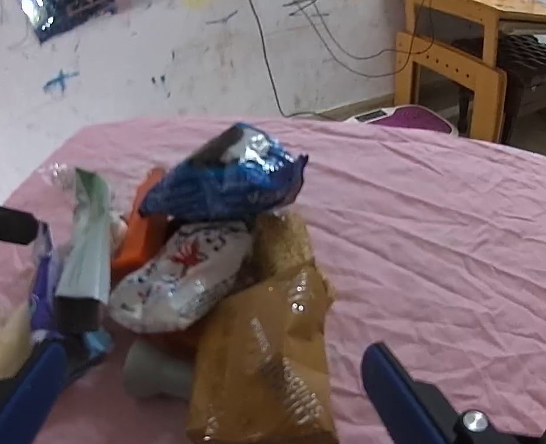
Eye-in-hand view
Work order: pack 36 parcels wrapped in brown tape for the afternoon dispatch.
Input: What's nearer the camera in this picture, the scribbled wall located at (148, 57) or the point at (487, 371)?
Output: Going with the point at (487, 371).
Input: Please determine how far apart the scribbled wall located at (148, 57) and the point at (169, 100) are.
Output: Straight line: 0.21 m.
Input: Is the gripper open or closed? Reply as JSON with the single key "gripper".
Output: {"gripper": "open"}
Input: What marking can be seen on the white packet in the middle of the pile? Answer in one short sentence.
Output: It has a red, star-like or splash-like design printed on it.
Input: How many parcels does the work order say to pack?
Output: 36 parcels
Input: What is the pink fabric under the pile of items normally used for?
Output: Covering a bed or table
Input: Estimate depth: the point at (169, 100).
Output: It's about 1.41 m away.
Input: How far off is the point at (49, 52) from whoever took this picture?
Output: Around 1.06 m.
